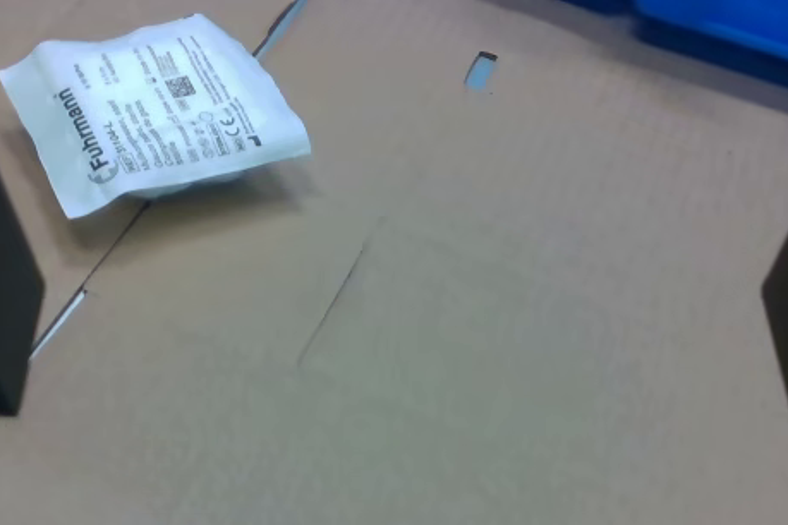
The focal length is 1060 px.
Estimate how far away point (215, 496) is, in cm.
29.7
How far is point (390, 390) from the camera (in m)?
0.33
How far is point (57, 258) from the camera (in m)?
0.34
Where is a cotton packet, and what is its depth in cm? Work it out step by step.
Location: (151, 108)
Edges: (30, 138), (268, 75)
Size in the image = √((268 - 30)² + (138 - 75)²) = 246 px
True size ≈ 8.3 cm
Depth = focal length · true size / size in the image = 1060 · 8.3 / 246 = 35.8 cm
